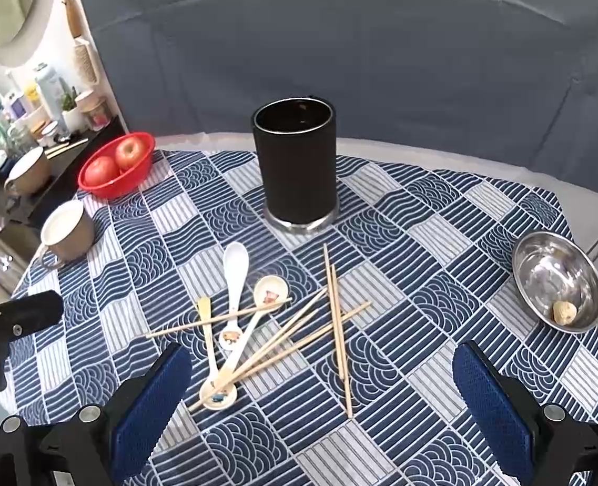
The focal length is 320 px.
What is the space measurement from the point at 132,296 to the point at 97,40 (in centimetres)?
57.9

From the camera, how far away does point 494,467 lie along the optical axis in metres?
0.233

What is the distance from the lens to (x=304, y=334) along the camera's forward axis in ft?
1.191

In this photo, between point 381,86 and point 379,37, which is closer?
point 379,37

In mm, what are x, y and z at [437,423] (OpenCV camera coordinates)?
(144, 189, 278)

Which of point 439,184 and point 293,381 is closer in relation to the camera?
point 293,381

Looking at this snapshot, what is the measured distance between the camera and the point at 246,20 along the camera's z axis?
17.48 inches

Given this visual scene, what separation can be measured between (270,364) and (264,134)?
0.857 feet

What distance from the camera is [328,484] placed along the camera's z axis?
25.3 cm

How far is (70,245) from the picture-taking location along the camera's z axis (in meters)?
0.436

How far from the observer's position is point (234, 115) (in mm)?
612

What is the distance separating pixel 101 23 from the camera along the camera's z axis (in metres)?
0.476

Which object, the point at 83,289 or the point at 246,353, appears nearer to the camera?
the point at 246,353

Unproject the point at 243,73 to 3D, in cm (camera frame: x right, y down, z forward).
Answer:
(-10.5, -31.2, 53.2)

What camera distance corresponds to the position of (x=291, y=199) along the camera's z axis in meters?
0.424

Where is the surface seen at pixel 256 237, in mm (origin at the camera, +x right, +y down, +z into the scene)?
(-62, -8, 466)

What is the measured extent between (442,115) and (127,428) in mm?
583

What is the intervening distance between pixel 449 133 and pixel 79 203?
662mm

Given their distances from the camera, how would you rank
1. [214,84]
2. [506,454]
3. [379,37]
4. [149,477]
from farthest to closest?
[214,84] → [379,37] → [149,477] → [506,454]

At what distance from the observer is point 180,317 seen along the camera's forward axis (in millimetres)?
392

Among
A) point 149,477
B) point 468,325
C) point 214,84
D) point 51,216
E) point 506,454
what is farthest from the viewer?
point 214,84

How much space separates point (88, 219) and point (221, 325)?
0.313 meters

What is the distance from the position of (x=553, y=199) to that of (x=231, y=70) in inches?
25.48
